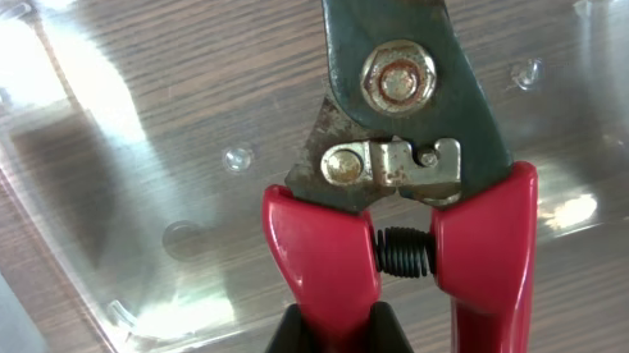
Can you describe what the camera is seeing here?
A hand tool with red handles, a dark metal head, a pivot bolt and a coiled spring is seen close up, with dark gripper tips at the bottom edge of the view. Beneath it is a clear, shiny plastic surface with small round bumps, and a brown wood-grain surface shows through it. Bright light reflects off the plastic in several places.
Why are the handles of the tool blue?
The handles are actually red, not blue.
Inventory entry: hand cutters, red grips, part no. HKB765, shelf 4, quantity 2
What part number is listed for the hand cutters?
The listed part number is HKB765.
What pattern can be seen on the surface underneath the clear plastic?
It has a streaky brown wood-grain pattern.
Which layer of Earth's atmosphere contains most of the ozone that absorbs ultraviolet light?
Most of that ozone is in the stratosphere.
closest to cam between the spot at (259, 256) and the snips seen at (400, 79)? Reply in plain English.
Looks like the snips seen at (400, 79).
